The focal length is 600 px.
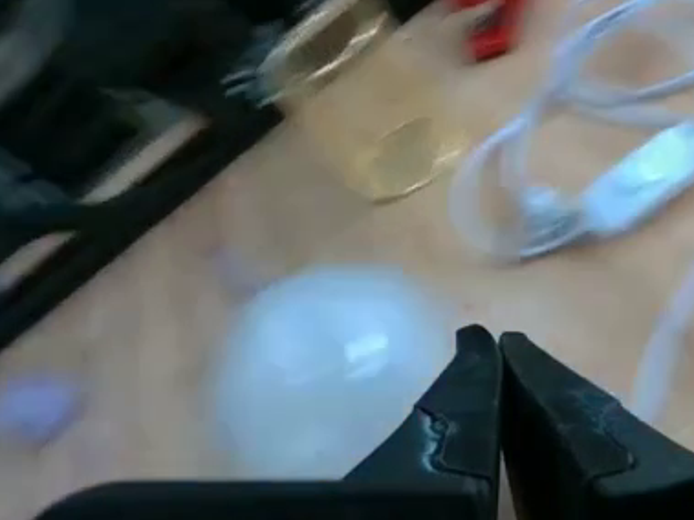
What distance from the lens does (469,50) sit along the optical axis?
1.433 feet

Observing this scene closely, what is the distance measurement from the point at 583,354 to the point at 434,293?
9.6 centimetres

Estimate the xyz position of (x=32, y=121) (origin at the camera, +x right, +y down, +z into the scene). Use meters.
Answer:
(-0.085, -0.038, 0.178)

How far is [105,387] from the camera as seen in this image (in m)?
0.467

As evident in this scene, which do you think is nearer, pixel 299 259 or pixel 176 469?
pixel 176 469

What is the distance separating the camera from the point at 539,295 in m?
0.280

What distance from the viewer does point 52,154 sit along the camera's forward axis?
188mm

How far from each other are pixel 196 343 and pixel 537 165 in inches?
10.20

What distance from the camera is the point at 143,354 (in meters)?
0.464

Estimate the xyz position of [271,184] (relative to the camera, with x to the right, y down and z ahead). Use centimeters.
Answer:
(-6.0, -6.3, 51.1)

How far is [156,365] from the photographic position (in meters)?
0.445

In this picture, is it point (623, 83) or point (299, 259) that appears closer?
point (623, 83)

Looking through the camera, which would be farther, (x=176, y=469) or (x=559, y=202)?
(x=176, y=469)

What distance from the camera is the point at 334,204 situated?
43.5cm

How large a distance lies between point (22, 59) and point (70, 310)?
0.471 meters

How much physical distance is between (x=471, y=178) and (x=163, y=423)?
248 mm

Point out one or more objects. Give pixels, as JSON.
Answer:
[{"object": "bulb", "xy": [326, 363]}]

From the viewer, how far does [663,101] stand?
304 mm
